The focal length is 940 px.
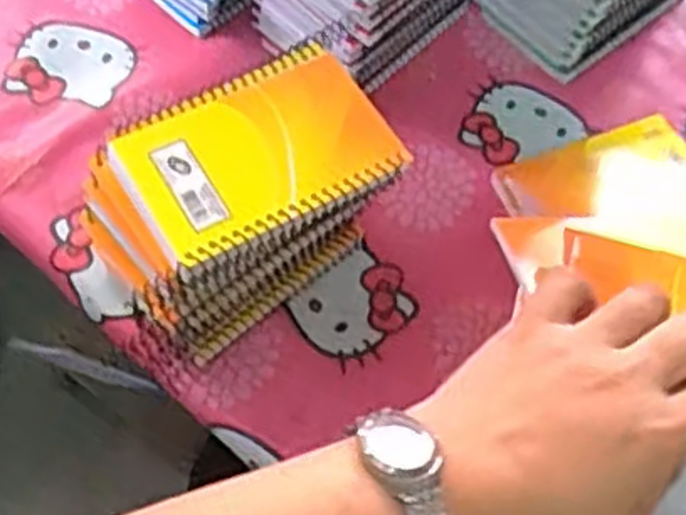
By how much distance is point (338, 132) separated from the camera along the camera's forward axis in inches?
18.89

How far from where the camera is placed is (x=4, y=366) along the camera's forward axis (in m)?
1.22

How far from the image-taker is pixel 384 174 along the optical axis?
47.5cm

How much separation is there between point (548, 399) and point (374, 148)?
17.9 centimetres

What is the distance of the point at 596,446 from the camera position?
0.34m

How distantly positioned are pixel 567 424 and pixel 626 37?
424 mm

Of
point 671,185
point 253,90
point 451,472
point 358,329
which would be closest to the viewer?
point 451,472

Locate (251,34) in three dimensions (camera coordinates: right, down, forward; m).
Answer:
(-0.064, -0.155, 0.650)

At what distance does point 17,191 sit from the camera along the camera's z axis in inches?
22.40

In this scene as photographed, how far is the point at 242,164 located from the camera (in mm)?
466

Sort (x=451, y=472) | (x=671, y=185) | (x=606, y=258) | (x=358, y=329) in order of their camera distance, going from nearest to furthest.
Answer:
(x=451, y=472), (x=606, y=258), (x=358, y=329), (x=671, y=185)

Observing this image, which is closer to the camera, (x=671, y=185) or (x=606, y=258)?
(x=606, y=258)

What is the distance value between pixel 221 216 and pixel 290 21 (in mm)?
211

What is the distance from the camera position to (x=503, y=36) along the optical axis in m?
0.68

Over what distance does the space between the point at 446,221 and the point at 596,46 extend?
0.17 meters

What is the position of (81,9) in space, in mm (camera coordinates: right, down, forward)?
(-182, -173, 644)

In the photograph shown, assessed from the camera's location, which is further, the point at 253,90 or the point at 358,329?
the point at 358,329

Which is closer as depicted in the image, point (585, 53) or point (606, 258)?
point (606, 258)

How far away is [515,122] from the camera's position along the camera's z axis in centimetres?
64.4

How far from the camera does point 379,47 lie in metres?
0.61

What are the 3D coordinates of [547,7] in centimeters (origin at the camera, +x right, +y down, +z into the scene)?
(13.7, -16.8, 64.3)

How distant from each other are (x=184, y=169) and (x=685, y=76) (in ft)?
1.28

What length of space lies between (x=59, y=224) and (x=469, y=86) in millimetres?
292
